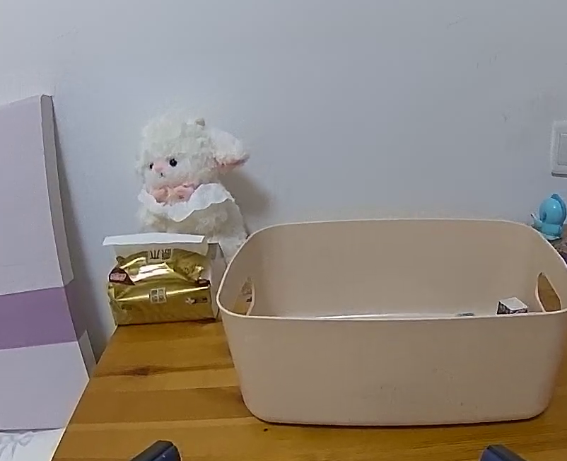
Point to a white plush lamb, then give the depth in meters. <186, 184>, 0.692 m
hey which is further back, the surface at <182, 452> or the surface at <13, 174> The surface at <13, 174>
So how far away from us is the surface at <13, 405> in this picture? 0.800 m
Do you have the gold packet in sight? Yes
